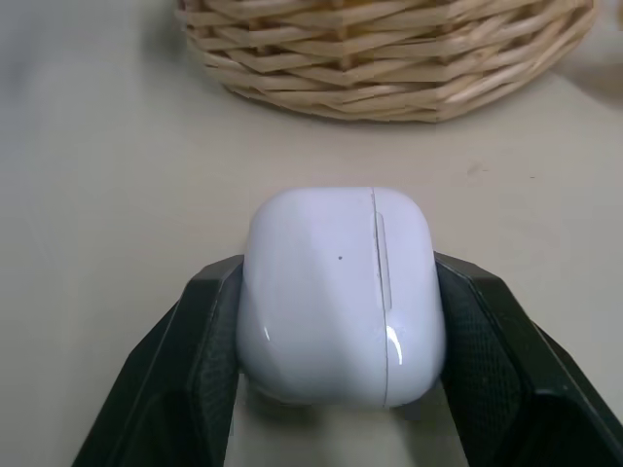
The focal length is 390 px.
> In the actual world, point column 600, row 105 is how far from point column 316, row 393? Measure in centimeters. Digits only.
16
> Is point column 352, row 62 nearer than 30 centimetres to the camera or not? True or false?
true
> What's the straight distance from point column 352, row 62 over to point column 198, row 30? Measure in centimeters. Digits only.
7
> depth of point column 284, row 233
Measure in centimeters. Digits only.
9
